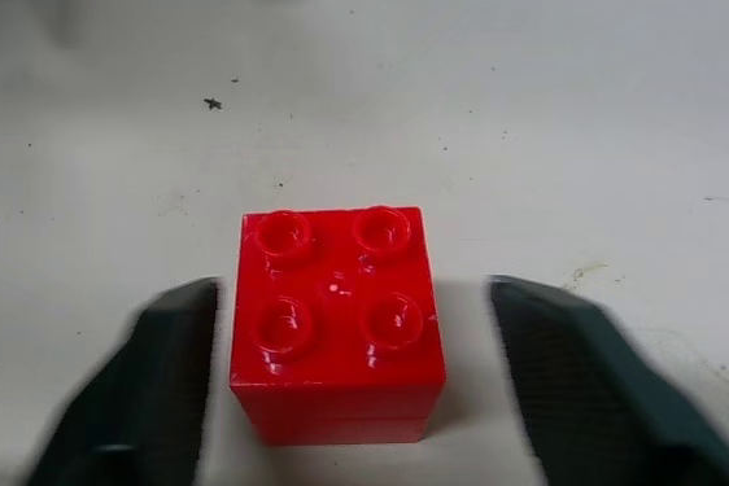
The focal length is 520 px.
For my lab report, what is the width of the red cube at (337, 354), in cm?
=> 3.4 centimetres
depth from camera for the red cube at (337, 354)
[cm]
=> 8.3 centimetres
